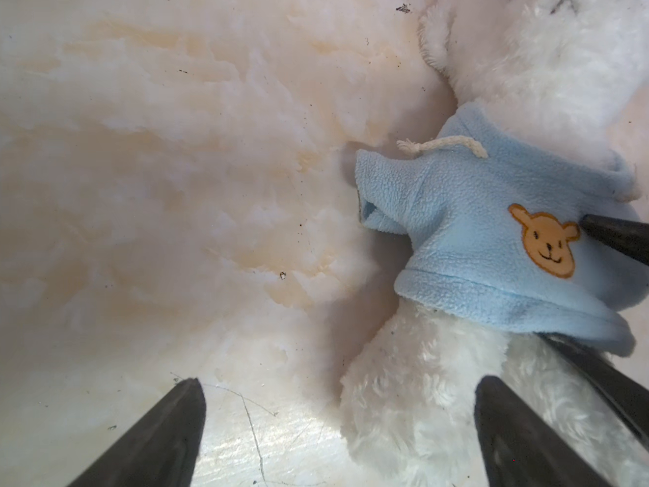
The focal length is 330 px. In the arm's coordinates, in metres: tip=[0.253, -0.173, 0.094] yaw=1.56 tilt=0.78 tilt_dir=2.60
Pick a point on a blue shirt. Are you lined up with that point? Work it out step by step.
Blue shirt: at (506, 265)
Going straight down, the gripper lands at: (258, 347)
Offset right in the picture ~ 0.098 m
Offset up in the picture ~ 0.037 m
Picture right, in the arm's axes = (cos(yaw), sin(yaw)) = (cos(1.56), sin(1.56)) = (0.011, 1.000)
Picture up, in the arm's axes = (-sin(yaw), cos(yaw)) = (-1.000, 0.011)
Move = offset right * picture right + offset up * picture up = 0.098 * (0.011, 1.000) + 0.037 * (-1.000, 0.011) = (-0.036, 0.098) m
Goal = tip + move = (0.253, -0.173) + (-0.036, 0.098) = (0.217, -0.075) m
Length of the move = sqrt((-0.036)**2 + 0.098**2) = 0.104 m
Lined up (within 0.02 m)? 0.104 >= 0.02, so no
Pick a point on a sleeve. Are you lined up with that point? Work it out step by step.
Sleeve: at (388, 179)
Going straight down, the gripper lands at: (258, 347)
Offset right in the picture ~ 0.061 m
Offset up in the picture ~ 0.083 m
Picture right, in the arm's axes = (cos(yaw), sin(yaw)) = (cos(1.56), sin(1.56)) = (0.011, 1.000)
Picture up, in the arm's axes = (-sin(yaw), cos(yaw)) = (-1.000, 0.011)
Move = offset right * picture right + offset up * picture up = 0.061 * (0.011, 1.000) + 0.083 * (-1.000, 0.011) = (-0.082, 0.062) m
Goal = tip + move = (0.253, -0.173) + (-0.082, 0.062) = (0.171, -0.111) m
Length of the move = sqrt((-0.082)**2 + 0.062**2) = 0.103 m
Lined up (within 0.02 m)? 0.103 >= 0.02, so no
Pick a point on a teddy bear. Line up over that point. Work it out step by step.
Teddy bear: at (545, 46)
Going straight down, the gripper lands at: (258, 347)
Offset right in the picture ~ 0.136 m
Offset up in the picture ~ 0.151 m
Picture right, in the arm's axes = (cos(yaw), sin(yaw)) = (cos(1.56), sin(1.56)) = (0.011, 1.000)
Picture up, in the arm's axes = (-sin(yaw), cos(yaw)) = (-1.000, 0.011)
Move = offset right * picture right + offset up * picture up = 0.136 * (0.011, 1.000) + 0.151 * (-1.000, 0.011) = (-0.150, 0.138) m
Goal = tip + move = (0.253, -0.173) + (-0.150, 0.138) = (0.103, -0.035) m
Length of the move = sqrt((-0.150)**2 + 0.138**2) = 0.204 m
Lined up to begin with (within 0.02 m)? 0.204 >= 0.02, so no
